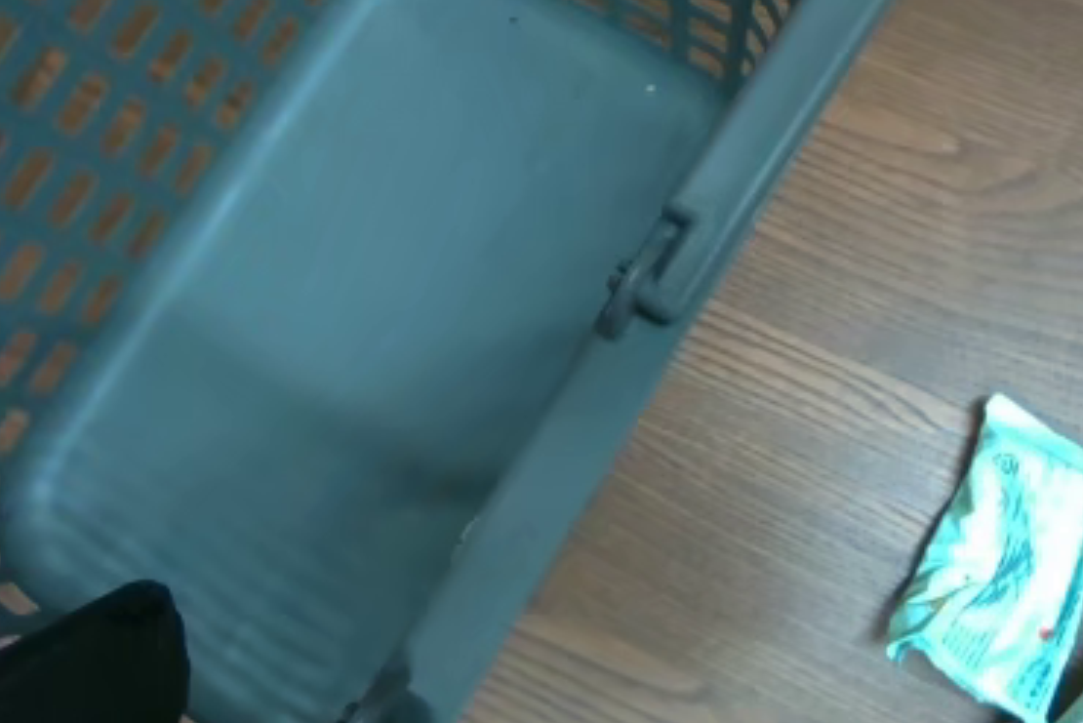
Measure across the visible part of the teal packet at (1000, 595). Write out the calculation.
Real size ≈ 11.5 cm
Opposite edges: (954, 680), (1081, 449)
Size in the image = √((1081 − 954)² + (680 − 449)²) = 264 px
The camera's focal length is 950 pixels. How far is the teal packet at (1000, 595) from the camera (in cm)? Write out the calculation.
Distance from the camera = focal length × real size / size in the image = 950 × 11.5 / 264 = 41.4 cm
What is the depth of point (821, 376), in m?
0.45
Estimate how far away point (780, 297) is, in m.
0.46
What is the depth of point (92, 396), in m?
0.45
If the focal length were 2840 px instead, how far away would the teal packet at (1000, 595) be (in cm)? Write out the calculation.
Distance from the camera = focal length × real size / size in the image = 2840 × 11.5 / 264 = 123.7 cm
